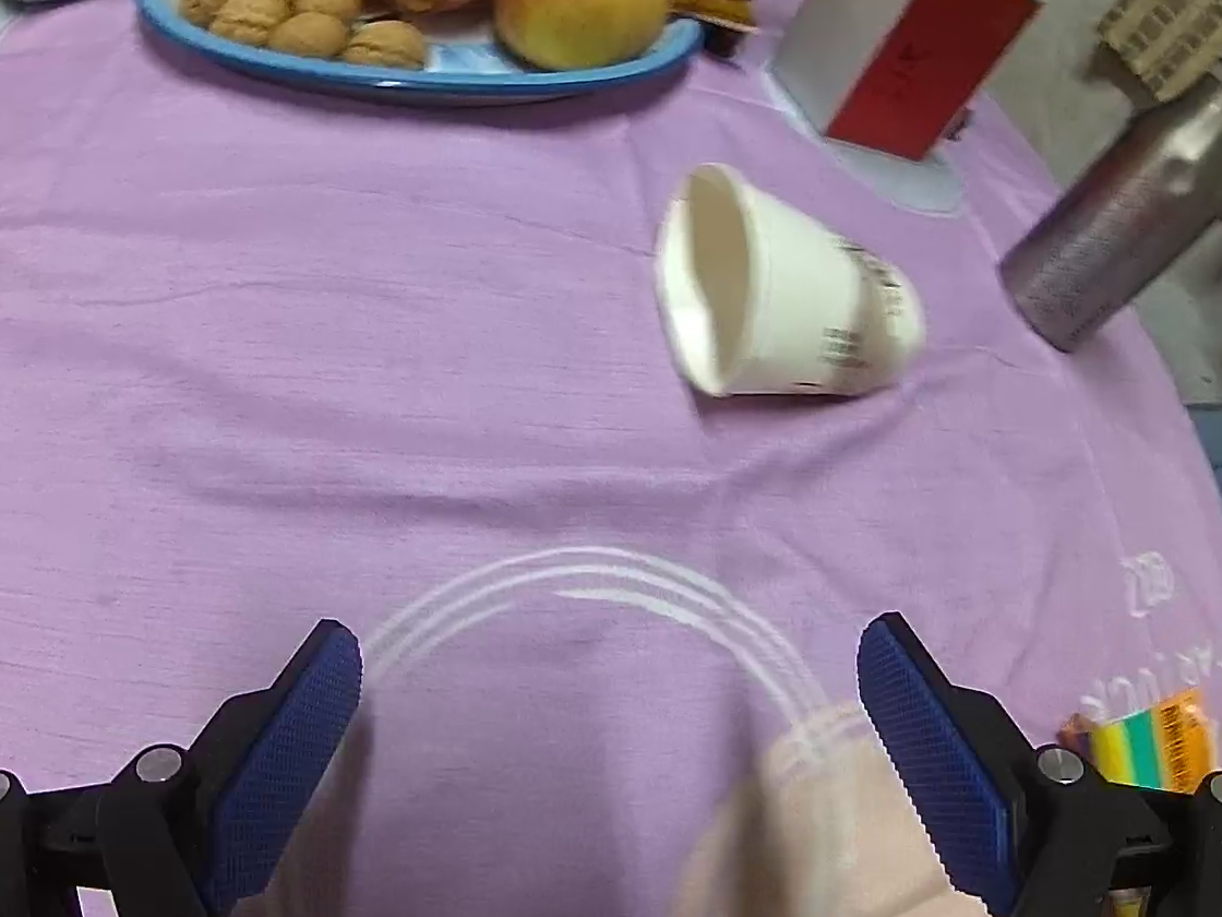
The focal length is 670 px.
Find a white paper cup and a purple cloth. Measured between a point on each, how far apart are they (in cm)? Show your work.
White paper cup: pixel (771, 299), depth: about 18.2 cm
Purple cloth: pixel (282, 354), depth: about 16.8 cm
Difference in the image plane: about 13.6 cm
Depth difference = 18.2 - 16.8 = 1.4 cm
Straight-line distance = sqrt(difference in the image plane^2 + depth difference^2) = sqrt(13.6^2 + 1.4^2) = 13.7 cm
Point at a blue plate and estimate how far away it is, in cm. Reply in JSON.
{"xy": [412, 71], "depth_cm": 21.4}
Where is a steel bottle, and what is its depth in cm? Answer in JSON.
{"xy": [1134, 225], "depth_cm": 24.5}
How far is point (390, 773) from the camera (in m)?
0.129
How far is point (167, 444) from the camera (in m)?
0.145
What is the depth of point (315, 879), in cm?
11.2
